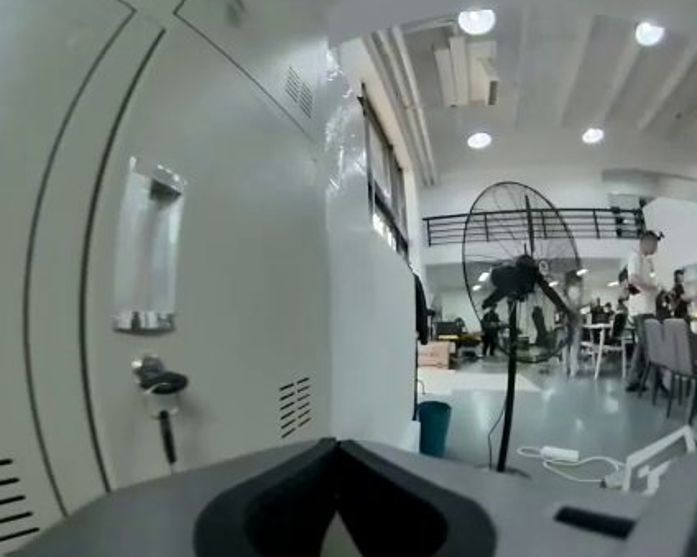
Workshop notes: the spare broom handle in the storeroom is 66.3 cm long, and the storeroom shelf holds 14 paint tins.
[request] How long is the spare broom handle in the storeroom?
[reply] The spare broom handle is 66.3 cm long.
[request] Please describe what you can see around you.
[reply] A pale metal cabinet door with a recessed handle, a lock and vent slots fills the left side of the view. To the right is a large, bright room with a black standing fan, a dark teal bin, chairs and several people in the background. Round lights shine from the high ceiling, and a dark railing runs along an upper level.
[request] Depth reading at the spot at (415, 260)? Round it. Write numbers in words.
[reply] five hundred fifty-two centimetres
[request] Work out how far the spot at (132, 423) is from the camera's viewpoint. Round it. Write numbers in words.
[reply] ten centimetres
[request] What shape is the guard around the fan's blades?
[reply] The fan's guard is round.
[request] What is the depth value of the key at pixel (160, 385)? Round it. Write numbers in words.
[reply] eleven centimetres
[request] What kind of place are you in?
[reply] A large indoor workspace
